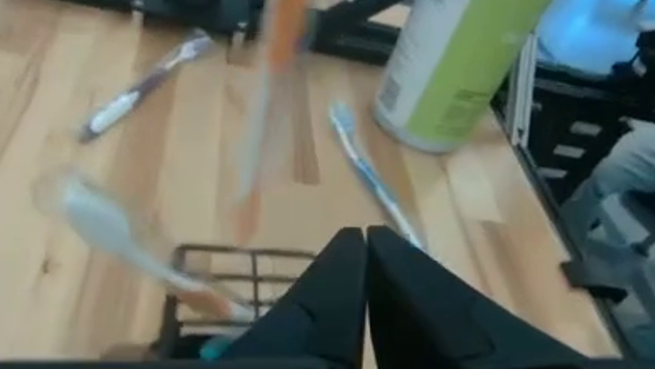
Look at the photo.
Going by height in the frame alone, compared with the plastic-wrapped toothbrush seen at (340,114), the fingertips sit lower.
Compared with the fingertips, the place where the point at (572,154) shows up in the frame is higher.
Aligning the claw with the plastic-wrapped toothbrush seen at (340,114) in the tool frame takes 0.9 cm to the right and 9.4 cm down.
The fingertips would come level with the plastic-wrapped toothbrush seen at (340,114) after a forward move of 42.6 cm.
